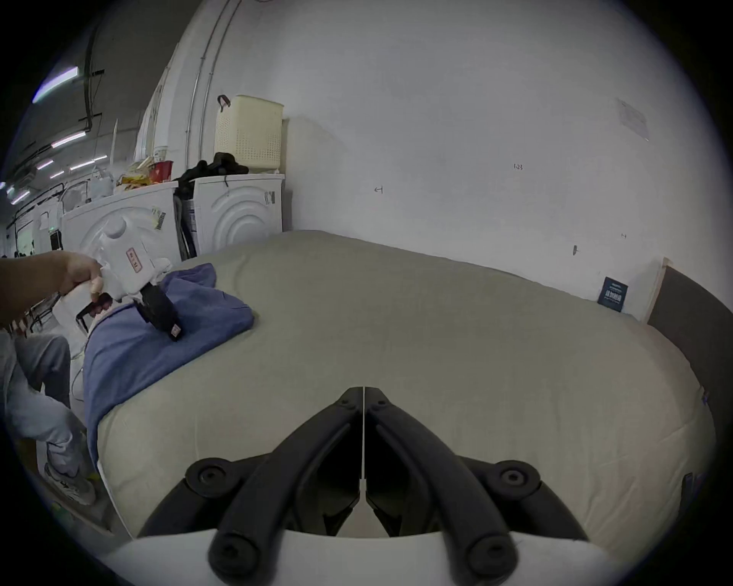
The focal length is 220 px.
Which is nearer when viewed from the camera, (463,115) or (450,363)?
(450,363)

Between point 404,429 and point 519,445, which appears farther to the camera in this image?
point 519,445

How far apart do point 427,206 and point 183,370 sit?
102.2cm

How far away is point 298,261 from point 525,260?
0.924 m

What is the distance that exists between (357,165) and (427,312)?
0.930m

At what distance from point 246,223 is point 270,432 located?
1.108 meters

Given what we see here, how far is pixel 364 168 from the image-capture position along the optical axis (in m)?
0.996

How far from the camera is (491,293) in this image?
1.857 feet

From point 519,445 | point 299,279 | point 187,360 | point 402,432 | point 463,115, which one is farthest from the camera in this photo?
point 463,115

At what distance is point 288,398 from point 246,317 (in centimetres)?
18.4

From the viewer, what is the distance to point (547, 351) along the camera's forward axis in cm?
32.1

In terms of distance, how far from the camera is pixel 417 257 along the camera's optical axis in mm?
866

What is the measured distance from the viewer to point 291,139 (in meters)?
1.130

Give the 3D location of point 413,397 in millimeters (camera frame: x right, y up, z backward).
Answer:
(58, -129, -246)

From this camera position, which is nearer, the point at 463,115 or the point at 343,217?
the point at 463,115

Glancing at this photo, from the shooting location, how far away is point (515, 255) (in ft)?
2.611

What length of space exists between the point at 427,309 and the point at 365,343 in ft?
0.592

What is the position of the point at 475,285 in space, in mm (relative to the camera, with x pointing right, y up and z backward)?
(337, 25, -619)

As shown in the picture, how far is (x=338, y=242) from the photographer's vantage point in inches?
37.93

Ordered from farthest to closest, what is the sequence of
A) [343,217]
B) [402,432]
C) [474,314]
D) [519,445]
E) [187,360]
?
[343,217], [474,314], [187,360], [519,445], [402,432]

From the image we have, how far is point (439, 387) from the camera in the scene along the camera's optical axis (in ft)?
0.849

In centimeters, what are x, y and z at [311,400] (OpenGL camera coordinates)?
(-6.6, -12.8, -23.4)

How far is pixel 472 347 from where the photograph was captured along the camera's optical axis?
1.107 ft
